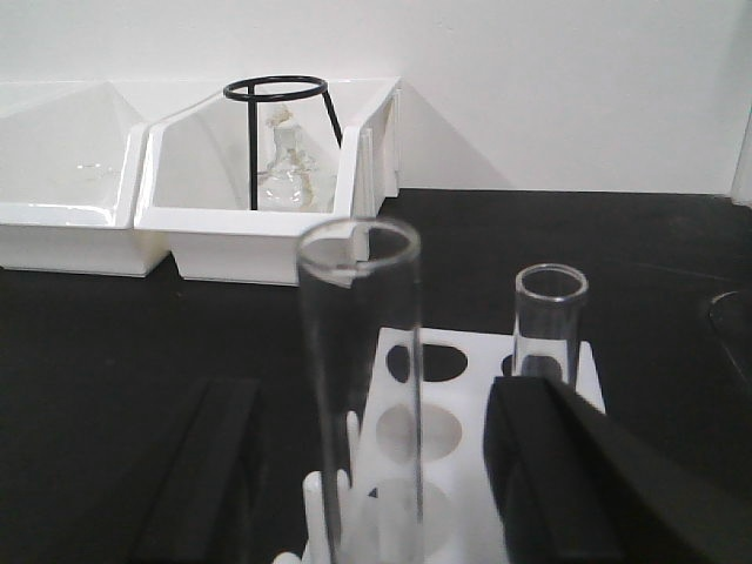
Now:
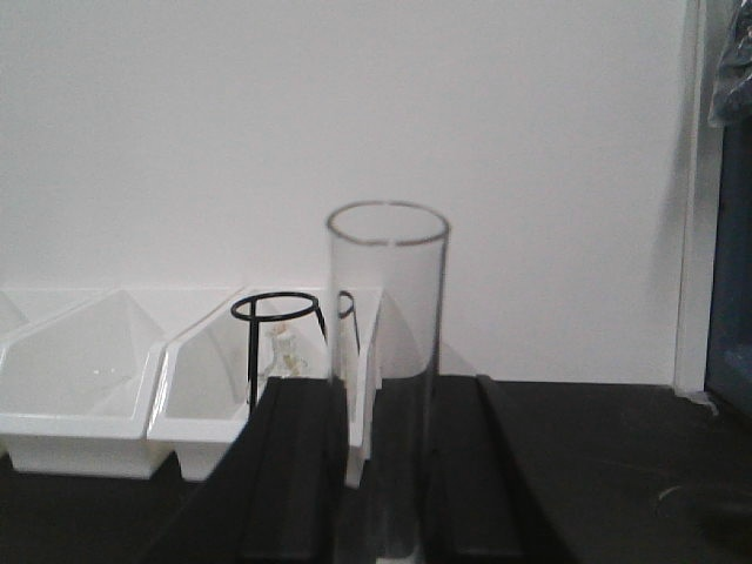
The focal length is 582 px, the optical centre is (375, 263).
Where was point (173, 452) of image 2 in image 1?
[169, 251]
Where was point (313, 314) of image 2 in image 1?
[319, 97]
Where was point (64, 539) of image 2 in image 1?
[50, 331]
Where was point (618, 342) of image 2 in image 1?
[674, 144]
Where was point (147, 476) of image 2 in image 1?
[142, 274]
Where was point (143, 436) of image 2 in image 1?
[130, 226]
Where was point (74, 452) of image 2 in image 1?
[59, 246]
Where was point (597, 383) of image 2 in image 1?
[643, 192]
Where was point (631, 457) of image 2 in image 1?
[680, 263]
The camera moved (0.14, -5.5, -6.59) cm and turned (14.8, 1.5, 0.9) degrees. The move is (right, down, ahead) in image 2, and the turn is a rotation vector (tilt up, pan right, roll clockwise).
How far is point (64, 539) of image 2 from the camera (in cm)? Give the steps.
In image 1: (50, 331)
Lens distortion: small
Corrected for the turn = (50, 331) rotated by (-14.8, -1.5, -0.9) degrees = (9, 500)
Shift in x = 9 − 64 = -55 px
Pixels from centre = 9 − 375 = -366 px
Depth = (focal length × move right − pixels from centre × move ahead) ÷ shift = (582 × 0.14 − (-366) × (-6.59)) ÷ (-55) = (81.48 − 2411.94) ÷ (-55) = -2330.46 ÷ (-55) = 42.4 cm
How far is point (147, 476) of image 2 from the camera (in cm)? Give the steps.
In image 1: (142, 274)
Lens distortion: small
Corrected for the turn = (142, 274) rotated by (-14.8, -1.5, -0.9) degrees = (116, 434)
Shift in y = 434 − 476 = -42 px
Pixels from centre = 434 − 263 = 171 px
Depth = (focal length × move down − pixels from centre × move ahead) ÷ shift = (582 × (-5.5) − 171 × (-6.59)) ÷ (-42) = (-3201 − (-1126.89)) ÷ (-42) = -2074.11 ÷ (-42) = 49.4 cm
